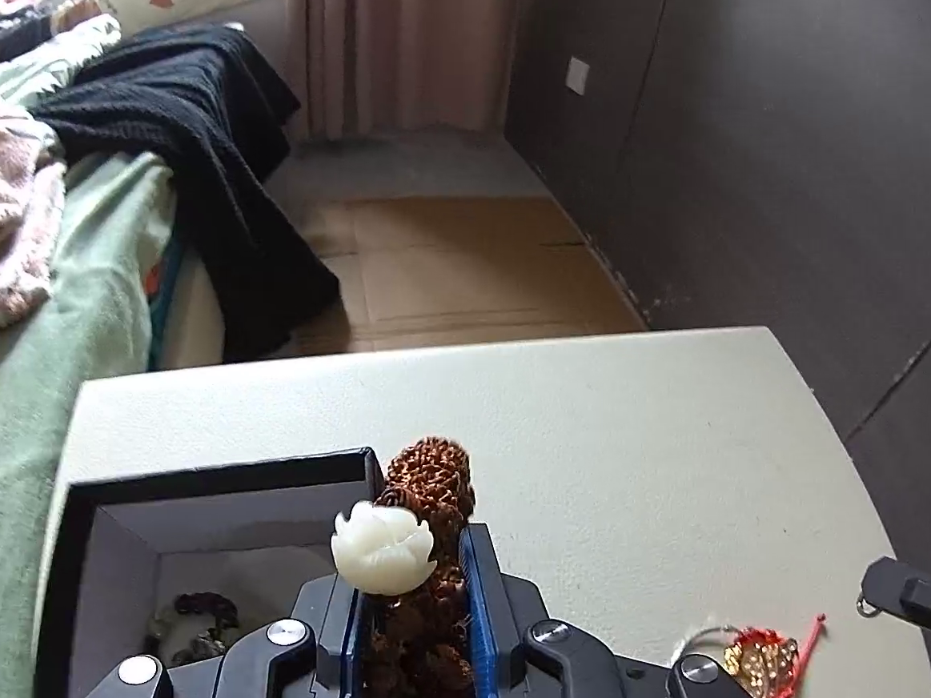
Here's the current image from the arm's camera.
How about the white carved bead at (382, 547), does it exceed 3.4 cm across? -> Nope.
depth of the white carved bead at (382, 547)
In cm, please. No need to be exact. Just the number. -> 9
